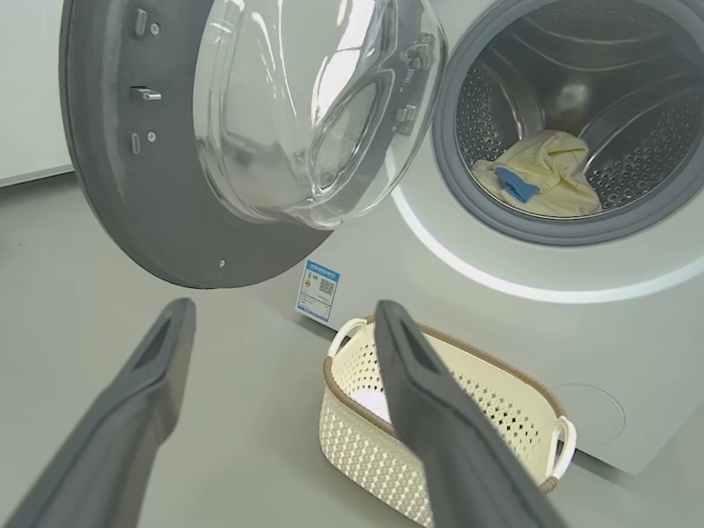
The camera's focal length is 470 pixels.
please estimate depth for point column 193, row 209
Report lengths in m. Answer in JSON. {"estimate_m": 0.385}
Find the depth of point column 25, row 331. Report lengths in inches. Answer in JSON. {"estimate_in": 26.1}
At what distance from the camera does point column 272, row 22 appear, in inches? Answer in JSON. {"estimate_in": 13.2}
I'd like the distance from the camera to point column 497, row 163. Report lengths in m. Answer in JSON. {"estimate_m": 0.804}
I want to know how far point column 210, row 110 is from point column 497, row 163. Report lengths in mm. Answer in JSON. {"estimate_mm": 578}
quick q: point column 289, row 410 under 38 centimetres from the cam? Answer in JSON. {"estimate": false}
